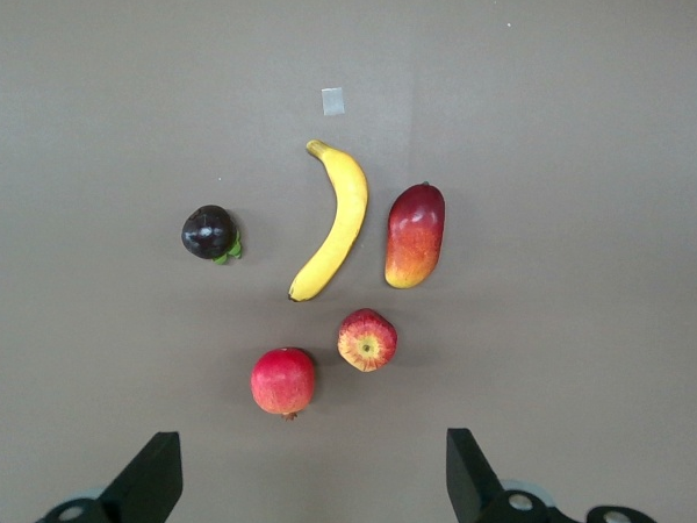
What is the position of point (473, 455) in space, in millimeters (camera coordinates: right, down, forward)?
(36, 56, 128)

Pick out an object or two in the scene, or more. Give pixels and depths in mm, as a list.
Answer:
- apple (367, 338): 509 mm
- banana (337, 219): 515 mm

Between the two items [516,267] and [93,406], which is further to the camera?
[93,406]

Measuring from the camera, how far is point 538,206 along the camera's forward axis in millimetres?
541

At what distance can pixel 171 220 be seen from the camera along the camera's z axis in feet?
1.817

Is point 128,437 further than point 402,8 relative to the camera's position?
Yes

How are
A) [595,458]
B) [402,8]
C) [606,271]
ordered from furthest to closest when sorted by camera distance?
1. [595,458]
2. [606,271]
3. [402,8]

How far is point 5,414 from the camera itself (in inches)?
23.64

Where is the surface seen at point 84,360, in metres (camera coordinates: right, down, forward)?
(-0.349, 0.131, 0.586)

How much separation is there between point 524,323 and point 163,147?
0.494 metres

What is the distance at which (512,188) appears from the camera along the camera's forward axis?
0.538 m

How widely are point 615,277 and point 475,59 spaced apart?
1.020 ft

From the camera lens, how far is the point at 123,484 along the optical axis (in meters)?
0.116

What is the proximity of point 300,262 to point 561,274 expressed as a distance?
0.322 meters

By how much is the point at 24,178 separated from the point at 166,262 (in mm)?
200

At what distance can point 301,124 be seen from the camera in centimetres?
53.2

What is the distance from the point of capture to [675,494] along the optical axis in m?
0.594

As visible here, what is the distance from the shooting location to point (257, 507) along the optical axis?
61.3 cm
